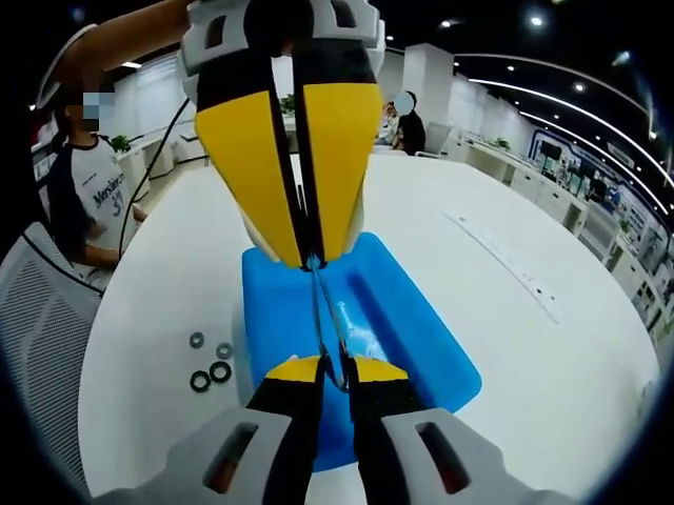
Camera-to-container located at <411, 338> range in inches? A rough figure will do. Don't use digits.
Six inches.
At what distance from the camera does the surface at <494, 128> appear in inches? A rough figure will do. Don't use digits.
One hundred forty-nine inches.
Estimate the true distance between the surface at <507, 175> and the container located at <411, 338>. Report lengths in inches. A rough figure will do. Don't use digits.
One hundred fifty-five inches.
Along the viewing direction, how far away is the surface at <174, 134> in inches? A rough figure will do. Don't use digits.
One hundred eleven inches.
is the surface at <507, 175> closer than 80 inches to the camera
No.
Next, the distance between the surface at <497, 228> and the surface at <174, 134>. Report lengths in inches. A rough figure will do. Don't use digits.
One hundred eighty-seven inches.
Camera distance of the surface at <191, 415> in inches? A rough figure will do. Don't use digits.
Four inches.
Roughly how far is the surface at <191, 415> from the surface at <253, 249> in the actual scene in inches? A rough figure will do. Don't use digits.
Six inches.
